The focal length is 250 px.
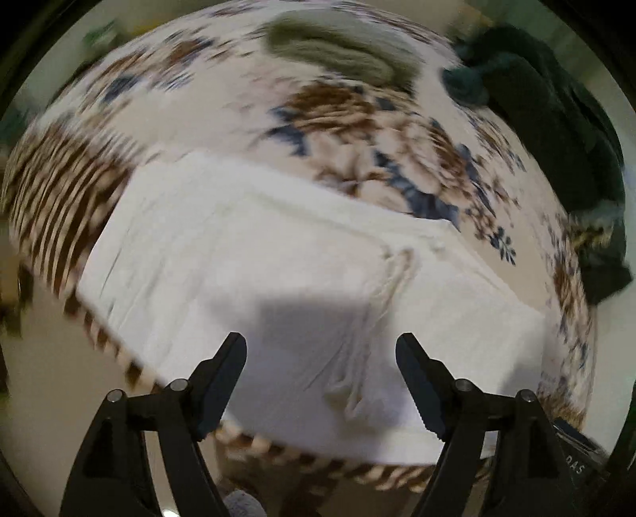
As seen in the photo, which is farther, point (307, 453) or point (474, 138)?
point (474, 138)

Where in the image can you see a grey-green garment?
[338,48]

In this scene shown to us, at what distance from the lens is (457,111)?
0.420 metres

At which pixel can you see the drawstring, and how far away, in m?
(392,278), 0.237 m

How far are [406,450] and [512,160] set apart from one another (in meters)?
0.636

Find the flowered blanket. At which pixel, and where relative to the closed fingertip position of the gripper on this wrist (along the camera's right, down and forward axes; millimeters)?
[342, 115], offset (32, -261, 174)

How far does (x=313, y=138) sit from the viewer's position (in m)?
0.275

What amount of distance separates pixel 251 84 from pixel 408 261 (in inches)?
14.13

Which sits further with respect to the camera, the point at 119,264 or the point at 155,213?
the point at 155,213

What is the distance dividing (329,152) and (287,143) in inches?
2.09

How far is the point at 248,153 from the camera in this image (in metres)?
0.247

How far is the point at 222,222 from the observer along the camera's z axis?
21.6 cm

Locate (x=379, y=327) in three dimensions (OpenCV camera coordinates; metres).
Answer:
(0.055, 0.056, 0.218)

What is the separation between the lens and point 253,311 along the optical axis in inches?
7.83

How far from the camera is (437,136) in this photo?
34.8 centimetres

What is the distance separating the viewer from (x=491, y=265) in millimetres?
276

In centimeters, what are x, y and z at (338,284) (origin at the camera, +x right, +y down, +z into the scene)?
(1.6, 1.5, 22.3)

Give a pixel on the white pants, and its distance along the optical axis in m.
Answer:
(278, 271), 0.215 m

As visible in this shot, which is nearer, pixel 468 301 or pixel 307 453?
pixel 307 453

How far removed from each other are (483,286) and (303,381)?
0.817 feet

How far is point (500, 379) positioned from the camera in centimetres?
22.9
